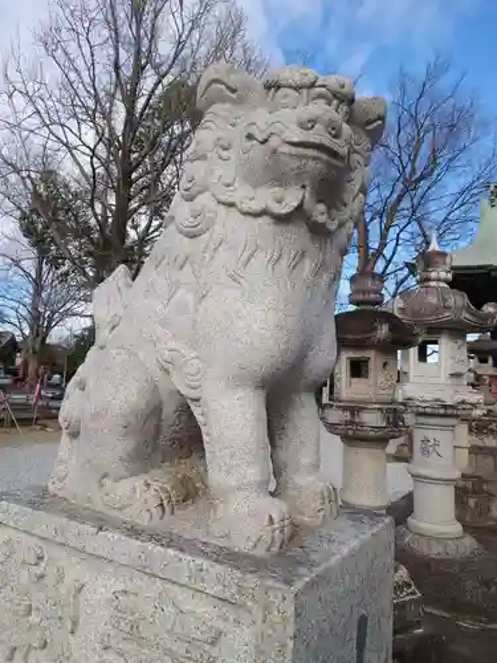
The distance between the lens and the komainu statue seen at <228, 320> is 1.80 meters.
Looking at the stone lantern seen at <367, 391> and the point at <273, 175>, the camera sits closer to the point at <273, 175>.
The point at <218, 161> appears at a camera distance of 1.85 meters.
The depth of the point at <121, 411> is 1.90 meters.
